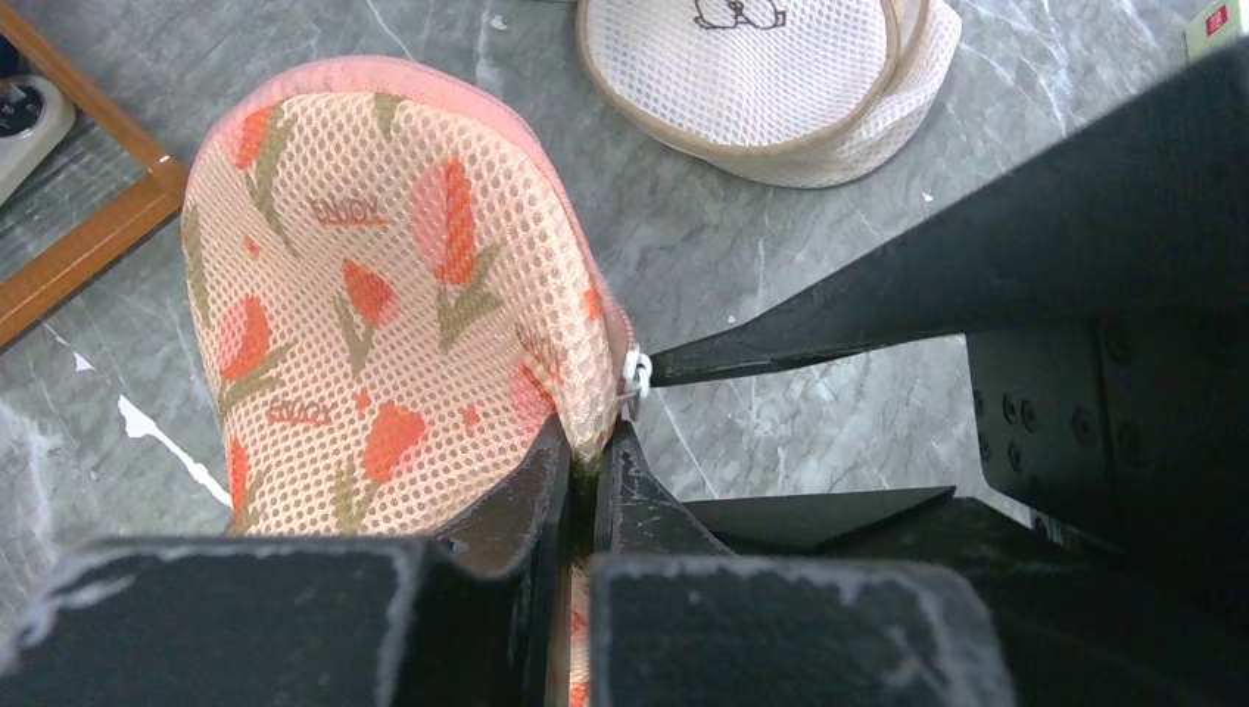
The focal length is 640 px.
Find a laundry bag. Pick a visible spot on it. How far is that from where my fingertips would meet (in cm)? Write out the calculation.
Where the fingertips would meet: pixel (596, 432), depth ≈ 14.9 cm
Laundry bag: pixel (782, 87), depth ≈ 30.9 cm
Ahead = object depth - fingertip depth = 30.9 - 14.9 = 16.0 cm
Right of the fingertips ≈ 8.4 cm
Down from the fingertips ≈ -14.9 cm
Total distance = √(ahead² + right² + down²) = √(16.0² + 8.4² + (-14.9)²) = 23.4 cm
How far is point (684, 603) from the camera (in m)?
0.032
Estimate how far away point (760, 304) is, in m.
0.317
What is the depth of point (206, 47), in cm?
32.1
